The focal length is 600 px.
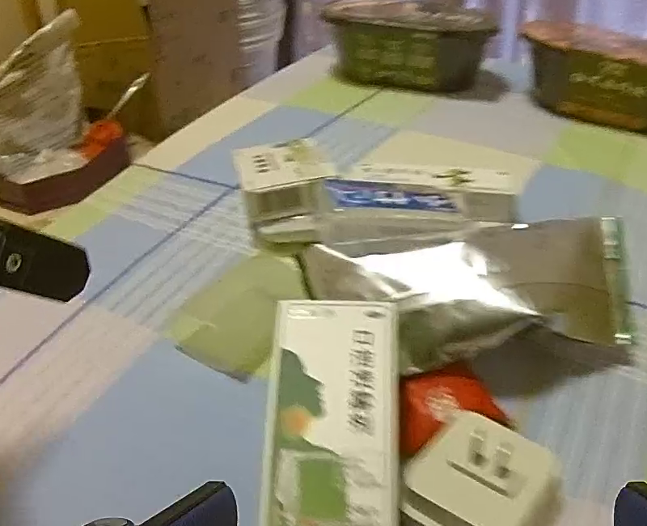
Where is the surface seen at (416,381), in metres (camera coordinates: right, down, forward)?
(0.046, 0.060, 0.300)

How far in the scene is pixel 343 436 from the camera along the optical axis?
244 millimetres

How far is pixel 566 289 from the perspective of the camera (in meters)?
0.31

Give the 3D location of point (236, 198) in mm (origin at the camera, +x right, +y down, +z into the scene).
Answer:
(-73, -54, 503)

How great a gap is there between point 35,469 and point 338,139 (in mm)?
408

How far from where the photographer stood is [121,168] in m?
1.15

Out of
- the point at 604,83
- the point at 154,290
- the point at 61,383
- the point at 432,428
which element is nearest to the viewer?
the point at 432,428

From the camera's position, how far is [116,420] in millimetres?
314

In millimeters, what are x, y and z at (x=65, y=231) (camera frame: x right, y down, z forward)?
(-217, -31, 478)

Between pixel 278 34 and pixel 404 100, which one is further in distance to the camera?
pixel 278 34

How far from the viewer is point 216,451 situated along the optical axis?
29.5 cm

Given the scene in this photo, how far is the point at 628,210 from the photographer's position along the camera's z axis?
1.534ft

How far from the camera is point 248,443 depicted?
0.980 ft

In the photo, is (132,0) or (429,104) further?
(132,0)

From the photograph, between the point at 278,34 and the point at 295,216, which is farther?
the point at 278,34

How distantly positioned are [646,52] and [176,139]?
1.669ft

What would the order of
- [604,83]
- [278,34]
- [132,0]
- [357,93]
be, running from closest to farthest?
1. [604,83]
2. [357,93]
3. [132,0]
4. [278,34]

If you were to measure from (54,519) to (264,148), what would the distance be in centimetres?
34.7

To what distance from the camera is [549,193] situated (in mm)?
491

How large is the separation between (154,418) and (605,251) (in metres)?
0.28

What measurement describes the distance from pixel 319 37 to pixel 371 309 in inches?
66.28

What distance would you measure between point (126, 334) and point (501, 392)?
232 millimetres

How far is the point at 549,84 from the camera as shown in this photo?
2.014 feet
